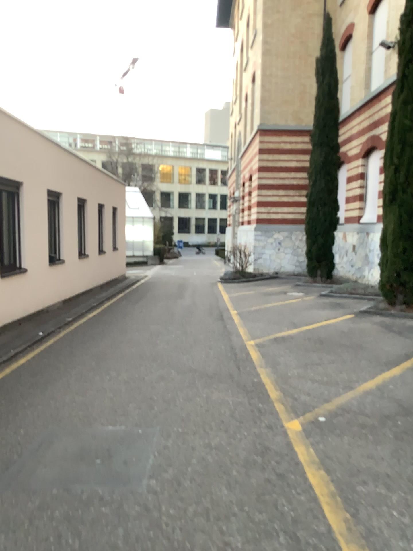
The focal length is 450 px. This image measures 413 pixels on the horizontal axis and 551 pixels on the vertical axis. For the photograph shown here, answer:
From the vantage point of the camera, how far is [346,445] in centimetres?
356

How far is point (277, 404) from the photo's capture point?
4.36 metres

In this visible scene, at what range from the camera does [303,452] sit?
345 cm

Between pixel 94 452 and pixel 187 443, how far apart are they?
73cm

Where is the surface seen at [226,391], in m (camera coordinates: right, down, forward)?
(0.21, 1.29, 4.76)

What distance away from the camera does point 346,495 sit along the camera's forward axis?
288 cm

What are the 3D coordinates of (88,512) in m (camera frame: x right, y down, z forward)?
(-0.71, 1.46, 2.71)

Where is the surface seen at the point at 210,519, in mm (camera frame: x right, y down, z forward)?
(31, 1479, 2676)

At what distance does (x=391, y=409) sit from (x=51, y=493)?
3.06 meters

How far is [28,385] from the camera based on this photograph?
4859 mm

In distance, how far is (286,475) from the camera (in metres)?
3.12

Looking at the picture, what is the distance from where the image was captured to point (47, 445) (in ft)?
11.8

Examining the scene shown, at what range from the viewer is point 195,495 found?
2912 mm

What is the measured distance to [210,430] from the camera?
388cm
